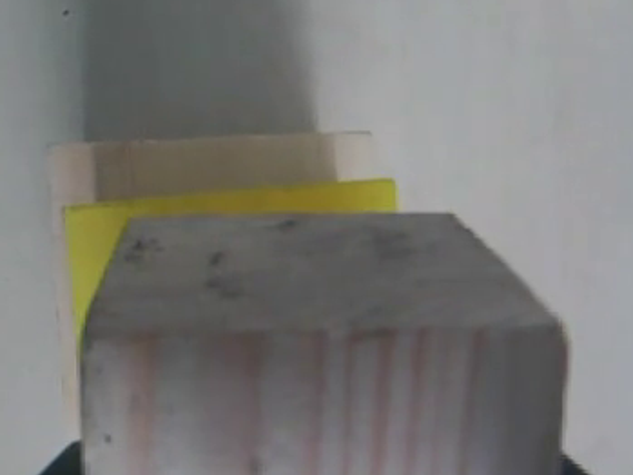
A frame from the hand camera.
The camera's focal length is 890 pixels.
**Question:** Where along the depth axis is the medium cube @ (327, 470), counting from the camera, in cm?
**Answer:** 8.4 cm

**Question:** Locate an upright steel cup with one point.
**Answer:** no upright steel cup visible

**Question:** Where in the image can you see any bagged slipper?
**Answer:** not in view

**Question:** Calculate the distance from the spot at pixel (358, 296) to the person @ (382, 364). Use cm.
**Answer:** not in view

